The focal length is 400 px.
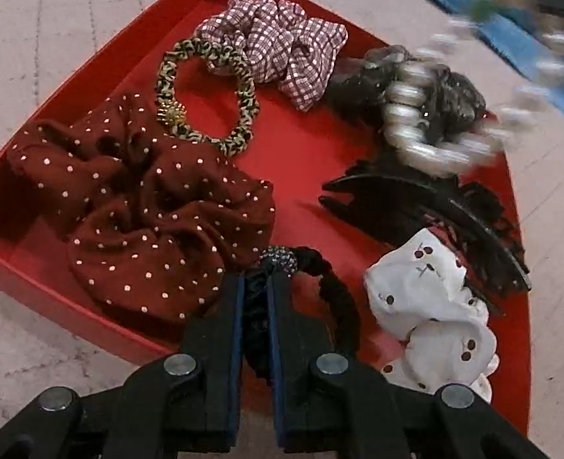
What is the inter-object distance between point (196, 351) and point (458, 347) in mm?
90

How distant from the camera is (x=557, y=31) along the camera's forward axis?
8.8 cm

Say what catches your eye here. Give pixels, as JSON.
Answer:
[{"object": "black tie", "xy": [335, 292]}]

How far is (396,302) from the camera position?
0.141 metres

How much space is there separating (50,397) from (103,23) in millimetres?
214

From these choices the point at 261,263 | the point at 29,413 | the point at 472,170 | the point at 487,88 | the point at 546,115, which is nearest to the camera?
the point at 29,413

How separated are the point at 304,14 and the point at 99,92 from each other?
136 millimetres

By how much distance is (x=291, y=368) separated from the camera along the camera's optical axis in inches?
3.25

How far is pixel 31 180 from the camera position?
10.1 centimetres

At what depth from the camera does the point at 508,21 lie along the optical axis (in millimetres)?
440

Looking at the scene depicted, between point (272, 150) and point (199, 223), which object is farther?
point (272, 150)

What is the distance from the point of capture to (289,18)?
21.2 centimetres

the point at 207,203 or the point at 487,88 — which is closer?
the point at 207,203

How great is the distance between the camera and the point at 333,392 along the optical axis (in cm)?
7.7

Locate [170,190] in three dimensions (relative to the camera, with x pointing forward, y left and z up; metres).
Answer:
(0.133, 0.038, 0.013)

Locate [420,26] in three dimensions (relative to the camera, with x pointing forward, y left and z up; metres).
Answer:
(0.373, -0.152, 0.211)

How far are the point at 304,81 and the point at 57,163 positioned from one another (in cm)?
14.3

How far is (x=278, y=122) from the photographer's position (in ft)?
0.688
